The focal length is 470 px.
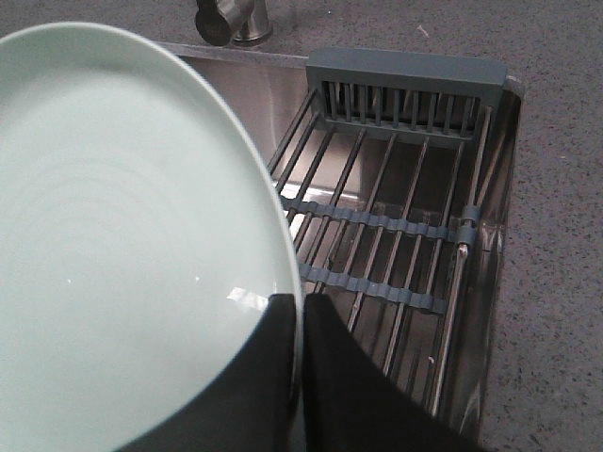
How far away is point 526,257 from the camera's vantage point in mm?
313

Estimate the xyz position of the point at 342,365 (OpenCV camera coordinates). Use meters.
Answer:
(0.007, 0.027, 0.082)

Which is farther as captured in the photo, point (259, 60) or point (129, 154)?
point (259, 60)

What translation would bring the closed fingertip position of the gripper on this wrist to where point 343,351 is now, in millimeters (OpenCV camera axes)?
(8, -4, -33)

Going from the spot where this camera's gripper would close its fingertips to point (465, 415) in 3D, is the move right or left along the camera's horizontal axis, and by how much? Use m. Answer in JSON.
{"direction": "right", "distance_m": 0.093}

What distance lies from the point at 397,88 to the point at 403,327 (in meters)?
0.237

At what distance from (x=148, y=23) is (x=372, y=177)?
36.8 centimetres

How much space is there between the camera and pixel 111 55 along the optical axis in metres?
0.165

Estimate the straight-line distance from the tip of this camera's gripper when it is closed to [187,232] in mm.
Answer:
56

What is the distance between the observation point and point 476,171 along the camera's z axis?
15.66 inches

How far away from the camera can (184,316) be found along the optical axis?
149 mm

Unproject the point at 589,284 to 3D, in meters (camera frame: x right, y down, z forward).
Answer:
(0.181, 0.044, 0.294)

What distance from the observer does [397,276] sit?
0.405 meters

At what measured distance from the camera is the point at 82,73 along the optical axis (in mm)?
176

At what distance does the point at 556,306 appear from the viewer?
288 mm

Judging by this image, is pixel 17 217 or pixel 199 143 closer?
pixel 199 143

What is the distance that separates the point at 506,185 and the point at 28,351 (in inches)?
12.97

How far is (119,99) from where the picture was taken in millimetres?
170

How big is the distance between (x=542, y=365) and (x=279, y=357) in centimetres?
23.8

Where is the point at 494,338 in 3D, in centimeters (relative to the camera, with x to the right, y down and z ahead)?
(11.6, 7.5, 28.1)

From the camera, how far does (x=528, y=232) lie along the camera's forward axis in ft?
1.067

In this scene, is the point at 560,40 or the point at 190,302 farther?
the point at 560,40

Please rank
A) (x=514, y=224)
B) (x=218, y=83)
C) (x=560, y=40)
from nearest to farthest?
(x=514, y=224) → (x=560, y=40) → (x=218, y=83)

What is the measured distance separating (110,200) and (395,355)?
0.270 metres

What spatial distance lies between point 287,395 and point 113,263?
0.349ft

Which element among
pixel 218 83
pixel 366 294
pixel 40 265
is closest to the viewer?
pixel 40 265

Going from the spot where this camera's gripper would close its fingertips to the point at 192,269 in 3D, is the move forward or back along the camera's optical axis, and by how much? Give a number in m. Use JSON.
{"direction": "forward", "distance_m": 0.031}
